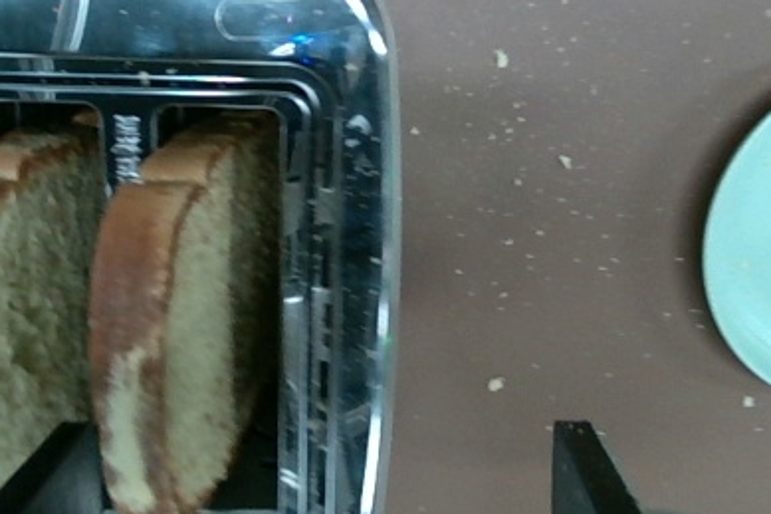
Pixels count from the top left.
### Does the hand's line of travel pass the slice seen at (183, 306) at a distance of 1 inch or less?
no

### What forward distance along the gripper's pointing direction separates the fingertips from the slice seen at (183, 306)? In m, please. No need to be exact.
0.03

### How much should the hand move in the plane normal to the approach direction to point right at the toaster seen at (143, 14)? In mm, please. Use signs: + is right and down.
(-53, -94)

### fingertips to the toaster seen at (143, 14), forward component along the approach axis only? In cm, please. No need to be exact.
5

